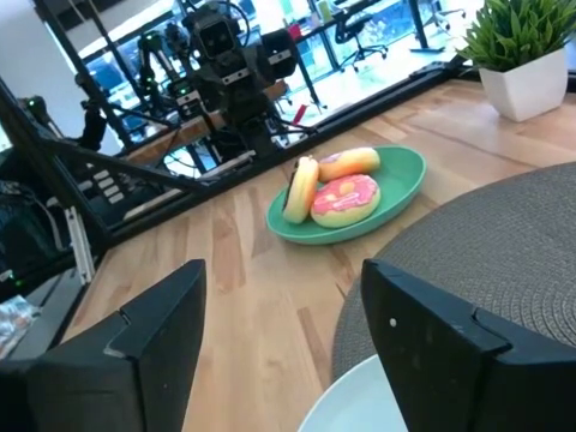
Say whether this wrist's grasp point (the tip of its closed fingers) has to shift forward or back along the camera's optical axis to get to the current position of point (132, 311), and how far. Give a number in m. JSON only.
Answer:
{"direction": "back", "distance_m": 0.038}

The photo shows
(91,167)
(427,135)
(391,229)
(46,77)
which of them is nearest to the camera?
(391,229)

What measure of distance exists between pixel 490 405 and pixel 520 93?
1.663ft

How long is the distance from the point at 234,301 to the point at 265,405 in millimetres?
146

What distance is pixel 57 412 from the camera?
0.118ft

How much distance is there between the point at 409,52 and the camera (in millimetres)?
4430

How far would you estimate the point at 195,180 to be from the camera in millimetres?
742

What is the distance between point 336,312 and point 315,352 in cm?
4.3

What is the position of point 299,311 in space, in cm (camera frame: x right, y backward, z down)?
(1.0, -36.8, 8.9)

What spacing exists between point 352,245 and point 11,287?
0.736 metres

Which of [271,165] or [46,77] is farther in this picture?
[46,77]

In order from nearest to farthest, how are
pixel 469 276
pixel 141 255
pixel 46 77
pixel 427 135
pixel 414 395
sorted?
pixel 414 395 < pixel 469 276 < pixel 427 135 < pixel 141 255 < pixel 46 77

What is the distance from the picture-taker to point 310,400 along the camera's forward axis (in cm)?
28.2

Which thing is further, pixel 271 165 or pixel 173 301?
pixel 271 165

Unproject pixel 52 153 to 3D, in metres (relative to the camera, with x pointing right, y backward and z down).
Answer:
(-0.424, -0.668, -0.114)

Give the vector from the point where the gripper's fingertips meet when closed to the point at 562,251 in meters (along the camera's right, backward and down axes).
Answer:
(0.202, -0.196, 0.008)

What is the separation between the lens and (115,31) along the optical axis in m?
3.298

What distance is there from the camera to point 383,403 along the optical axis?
0.819ft

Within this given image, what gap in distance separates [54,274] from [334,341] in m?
0.684

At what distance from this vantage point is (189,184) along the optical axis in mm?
741

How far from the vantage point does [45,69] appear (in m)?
3.076

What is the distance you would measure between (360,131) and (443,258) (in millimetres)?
396

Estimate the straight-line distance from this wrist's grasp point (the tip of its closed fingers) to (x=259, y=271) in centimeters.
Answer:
35.0

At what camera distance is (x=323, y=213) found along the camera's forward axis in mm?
450

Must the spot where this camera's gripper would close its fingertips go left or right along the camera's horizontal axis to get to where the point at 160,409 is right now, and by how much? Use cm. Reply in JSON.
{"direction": "left", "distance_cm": 2.4}

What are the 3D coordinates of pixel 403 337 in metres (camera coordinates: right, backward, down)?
(0.026, -0.091, 0.028)

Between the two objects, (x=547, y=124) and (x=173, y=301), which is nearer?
(x=173, y=301)
